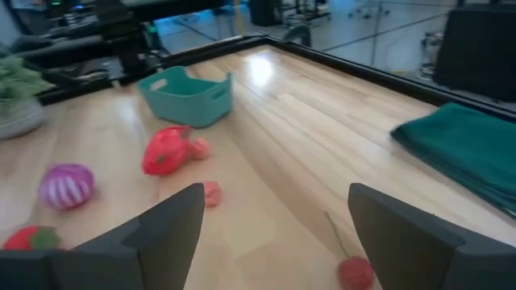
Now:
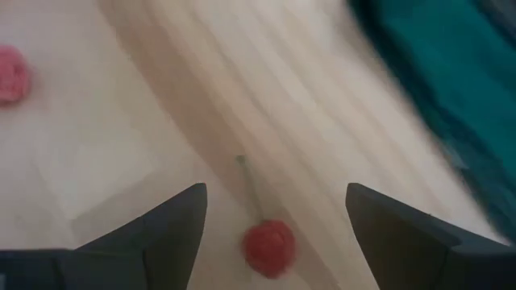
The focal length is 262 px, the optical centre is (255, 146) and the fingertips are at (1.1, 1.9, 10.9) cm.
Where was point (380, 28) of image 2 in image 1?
[417, 144]
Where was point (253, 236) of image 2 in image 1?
[344, 266]
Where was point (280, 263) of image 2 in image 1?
[364, 283]
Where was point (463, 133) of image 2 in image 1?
out of view
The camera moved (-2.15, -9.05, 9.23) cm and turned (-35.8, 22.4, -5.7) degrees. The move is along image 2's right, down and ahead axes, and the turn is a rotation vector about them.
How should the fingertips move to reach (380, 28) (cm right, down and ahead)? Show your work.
In image 1: (417, 144)
Lens distortion: small
Without the rotation = (417, 144) rotated by (35.8, -22.4, 5.7) degrees = (321, -18)
Shift in x = 321 - 380 = -59 px
Pixels from centre = 321 - 255 = 66 px
Depth = (focal length * move right - pixels from centre * move ahead) / shift = (262 * (-2.15) - 66 * 9.23) / (-59) = (-563.3 - 609.18) / (-59) = -1172.48 / (-59) = 19.9 cm
Right of the camera ≈ 9.6 cm
Down from the camera ≈ -9.0 cm
Offset = (right, down, depth) - fingertips = (9.6, -9.0, 19.9) - (1.1, 1.9, 10.9) = (8.5, -10.9, 9.0) cm
Between the fingers? no
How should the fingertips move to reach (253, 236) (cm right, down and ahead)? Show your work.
In image 1: (344, 266)
Lens distortion: small
Without the rotation = (344, 266) rotated by (35.8, -22.4, 5.7) degrees = (230, 93)
Shift in y = 93 - 236 = -143 px
Pixels from centre = 93 - 146 = -53 px
Depth = (focal length * move down - pixels from centre * move ahead) / shift = (262 * (-9.05) - (-53) * 9.23) / (-143) = (-2371.1 - (-489.19)) / (-143) = -1881.91 / (-143) = 13.2 cm
Right of the camera = (x - centre x) * depth / focal length = (253 - 255) * 13.2 / 262 = -0.1 cm
Down from the camera = (y - centre y) * depth / focal length = (236 - 146) * 13.2 / 262 = 4.5 cm
Offset = (right, down, depth) - fingertips = (-0.1, 4.5, 13.2) - (1.1, 1.9, 10.9) = (-1.2, 2.6, 2.3) cm
Between the fingers? no
